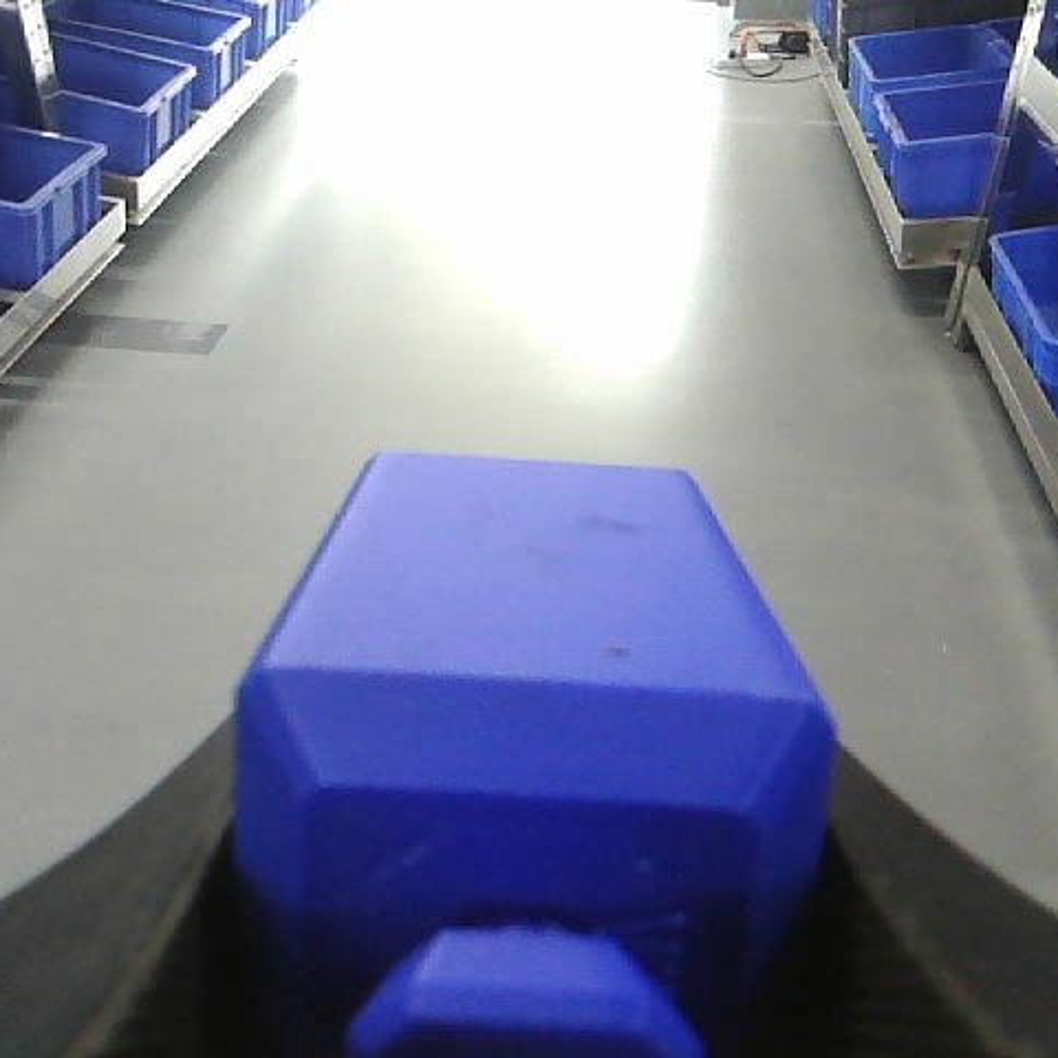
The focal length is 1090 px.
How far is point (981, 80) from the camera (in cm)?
246.4
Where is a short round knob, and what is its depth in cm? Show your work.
Pixel: (527, 992)
Opposite edges: (375, 991), (664, 991)
Size in pixels = 664 - 375 = 289 px
Physical size: about 1.9 cm
Distance from the camera = focal length * physical size / size in pixels = 1090 * 1.9 / 289 = 7.2 cm
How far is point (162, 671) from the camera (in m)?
1.52
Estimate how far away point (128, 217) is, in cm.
244.0
